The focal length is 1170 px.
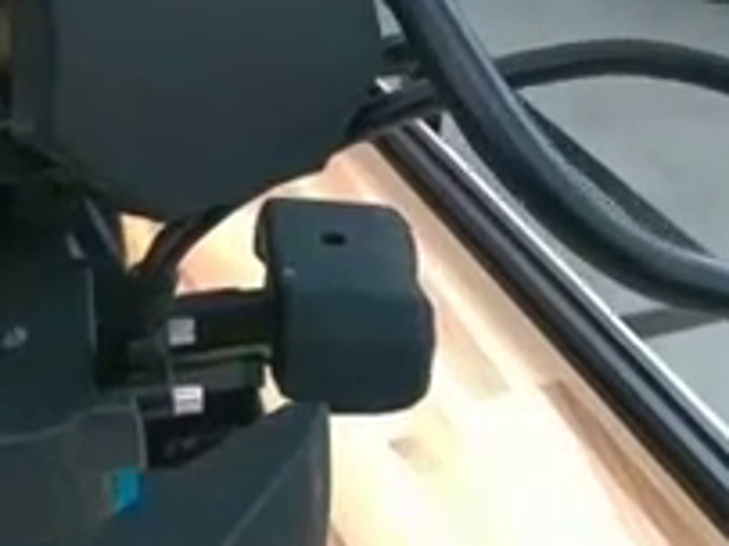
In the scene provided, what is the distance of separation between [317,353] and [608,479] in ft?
0.74

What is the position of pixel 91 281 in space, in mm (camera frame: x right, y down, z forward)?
(-49, 2, 222)

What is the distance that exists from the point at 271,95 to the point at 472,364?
352mm

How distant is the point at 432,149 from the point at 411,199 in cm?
3.3

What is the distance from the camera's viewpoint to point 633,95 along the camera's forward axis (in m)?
2.90

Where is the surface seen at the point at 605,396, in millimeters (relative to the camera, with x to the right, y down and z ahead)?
(104, 53, 494)

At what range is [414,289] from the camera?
271 mm

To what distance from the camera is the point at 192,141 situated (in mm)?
166

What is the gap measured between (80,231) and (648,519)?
0.28 m

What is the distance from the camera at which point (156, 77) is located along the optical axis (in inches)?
6.37

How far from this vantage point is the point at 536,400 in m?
0.49

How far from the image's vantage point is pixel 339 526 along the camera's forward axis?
42.6cm

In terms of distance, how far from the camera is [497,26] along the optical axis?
3.20 m

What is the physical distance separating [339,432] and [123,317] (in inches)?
10.09

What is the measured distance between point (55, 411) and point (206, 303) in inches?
3.13

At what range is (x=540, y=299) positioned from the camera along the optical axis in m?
0.54

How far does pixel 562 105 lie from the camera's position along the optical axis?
110.56 inches

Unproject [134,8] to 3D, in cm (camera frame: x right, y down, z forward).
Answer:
(-3.0, -3.5, 15.9)
